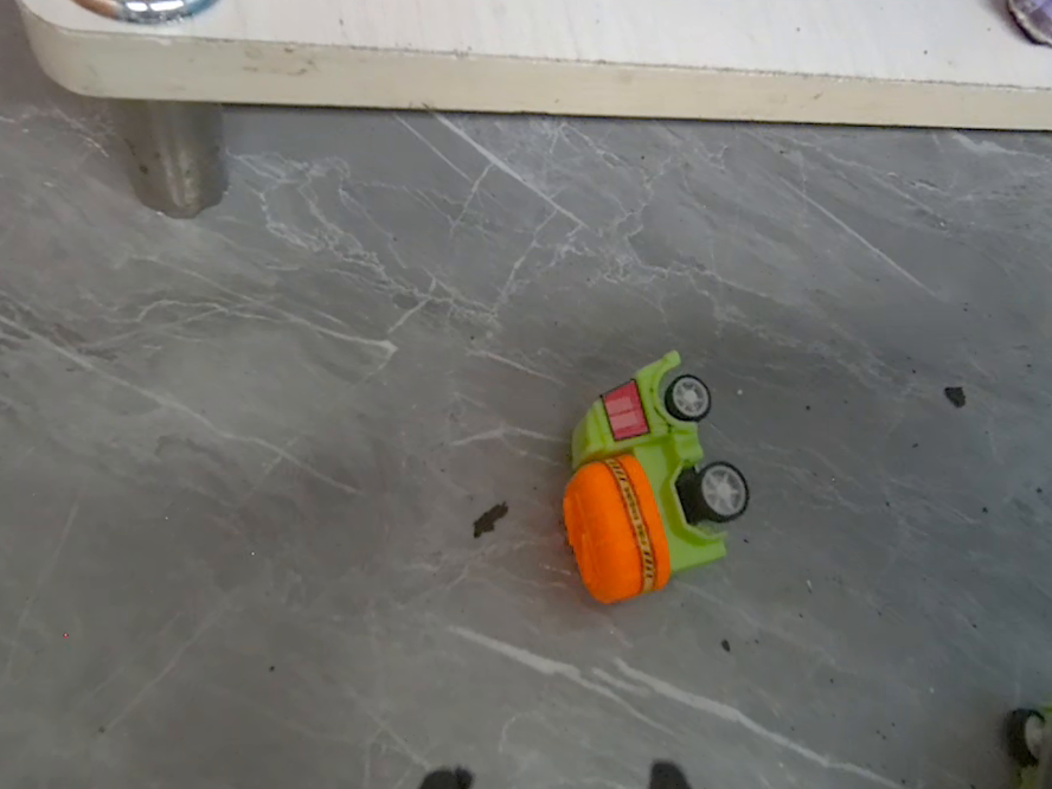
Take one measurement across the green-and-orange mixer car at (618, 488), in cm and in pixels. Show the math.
Physical span: about 3.5 cm
Edge pixels: (563, 511), (703, 455)
Span in pixels = sqrt((703 - 563)^2 + (511 - 455)^2) = 151 px
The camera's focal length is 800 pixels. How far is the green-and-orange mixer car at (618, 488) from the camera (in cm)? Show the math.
Distance from the camera = focal length * physical span / span in pixels = 800 * 3.5 / 151 = 18.5 cm
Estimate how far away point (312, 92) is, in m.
0.163
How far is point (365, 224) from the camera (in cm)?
21.6
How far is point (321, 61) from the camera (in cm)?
15.7
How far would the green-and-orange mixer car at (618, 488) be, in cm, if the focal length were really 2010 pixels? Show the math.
Distance from the camera = focal length * physical span / span in pixels = 2010 * 3.5 / 151 = 46.6 cm
